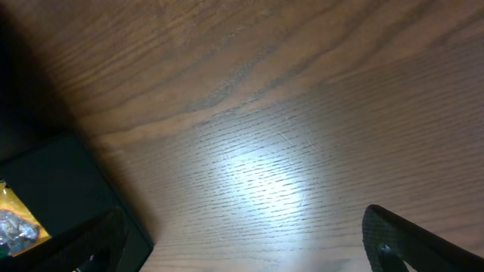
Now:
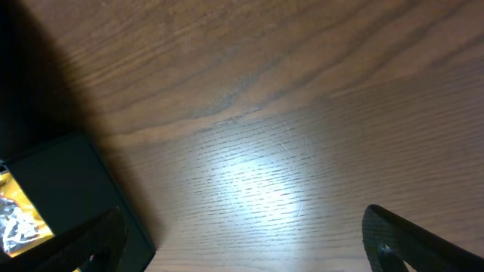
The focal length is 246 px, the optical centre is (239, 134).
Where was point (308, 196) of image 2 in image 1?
[311, 185]
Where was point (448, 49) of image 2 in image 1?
[449, 26]
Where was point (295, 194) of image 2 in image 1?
[297, 184]
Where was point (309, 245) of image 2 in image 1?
[314, 234]
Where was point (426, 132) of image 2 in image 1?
[429, 114]
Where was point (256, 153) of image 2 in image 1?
[256, 144]
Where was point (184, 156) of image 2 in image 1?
[183, 151]
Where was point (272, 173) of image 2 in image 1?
[273, 163]
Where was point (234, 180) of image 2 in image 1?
[235, 173]
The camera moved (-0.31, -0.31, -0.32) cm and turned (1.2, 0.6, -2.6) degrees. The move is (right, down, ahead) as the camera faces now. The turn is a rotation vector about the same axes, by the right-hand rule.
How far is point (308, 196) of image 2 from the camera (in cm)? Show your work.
Same point in image 1: (311, 185)
Lens distortion: small
Corrected for the turn = (311, 185) rotated by (-1.2, -0.6, 2.6) degrees = (306, 193)
Parallax in y = 193 - 196 = -3 px, too small to triangulate
Estimated depth: about 22.9 cm
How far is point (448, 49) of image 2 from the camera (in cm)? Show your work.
Same point in image 1: (449, 26)
Lens distortion: small
Corrected for the turn = (449, 26) rotated by (-1.2, -0.6, 2.6) degrees = (447, 42)
Parallax in y = 42 - 49 = -7 px, too small to triangulate
Estimated depth: about 16.0 cm
